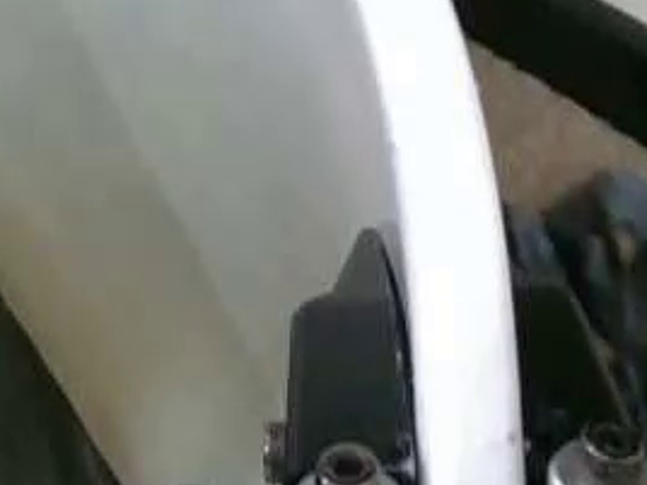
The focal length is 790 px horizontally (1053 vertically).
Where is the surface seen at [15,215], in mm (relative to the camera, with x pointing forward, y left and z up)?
(237, 93, 6)

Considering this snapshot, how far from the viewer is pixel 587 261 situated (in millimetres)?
366

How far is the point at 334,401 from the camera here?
0.320 feet

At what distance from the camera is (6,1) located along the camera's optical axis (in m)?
0.20

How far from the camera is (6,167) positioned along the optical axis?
229 millimetres

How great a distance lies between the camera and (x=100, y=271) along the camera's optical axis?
0.23 metres

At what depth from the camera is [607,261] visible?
0.36 meters

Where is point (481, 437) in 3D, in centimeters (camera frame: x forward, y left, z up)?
(9.2, -1.9, -1.7)

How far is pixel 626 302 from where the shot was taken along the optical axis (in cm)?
35.4

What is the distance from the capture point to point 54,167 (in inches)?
8.79

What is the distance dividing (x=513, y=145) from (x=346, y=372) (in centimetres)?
32.1

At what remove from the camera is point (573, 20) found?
1.232 feet

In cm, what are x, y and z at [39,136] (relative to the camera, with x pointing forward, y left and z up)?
(22.0, 7.9, 2.2)
